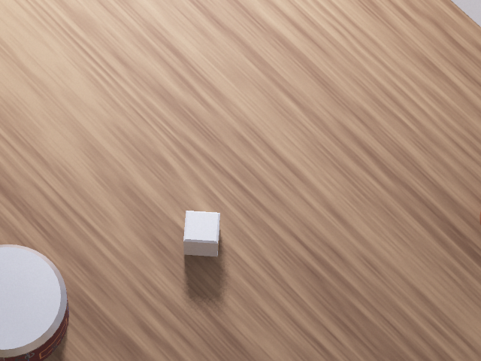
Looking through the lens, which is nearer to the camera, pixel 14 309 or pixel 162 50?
pixel 14 309

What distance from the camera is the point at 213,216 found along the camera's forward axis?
4.859 ft

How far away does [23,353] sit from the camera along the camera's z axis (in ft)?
4.669

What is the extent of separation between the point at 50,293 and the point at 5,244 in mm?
51

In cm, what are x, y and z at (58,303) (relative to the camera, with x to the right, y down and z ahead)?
(-12.5, 8.4, 143.7)

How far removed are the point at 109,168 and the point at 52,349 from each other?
0.497ft

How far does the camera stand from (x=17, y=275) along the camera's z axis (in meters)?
1.446

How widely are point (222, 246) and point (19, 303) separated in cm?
15.5

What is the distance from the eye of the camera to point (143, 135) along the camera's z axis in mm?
1538

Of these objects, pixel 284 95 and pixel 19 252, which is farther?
pixel 284 95

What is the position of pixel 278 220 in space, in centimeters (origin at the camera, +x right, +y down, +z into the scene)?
(2.7, 2.9, 150.8)

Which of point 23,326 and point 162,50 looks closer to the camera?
point 23,326

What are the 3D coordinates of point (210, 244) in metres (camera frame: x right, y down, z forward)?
(-0.021, 0.045, 1.475)

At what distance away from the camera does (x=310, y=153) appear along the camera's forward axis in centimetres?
153.3

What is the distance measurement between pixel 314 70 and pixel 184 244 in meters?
0.181

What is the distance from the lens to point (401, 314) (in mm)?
1476

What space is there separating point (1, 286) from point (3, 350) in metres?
0.047

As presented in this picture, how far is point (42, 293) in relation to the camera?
4.723 feet

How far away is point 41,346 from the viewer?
1428mm

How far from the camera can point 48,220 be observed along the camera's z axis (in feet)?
4.936

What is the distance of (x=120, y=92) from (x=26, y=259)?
0.168m
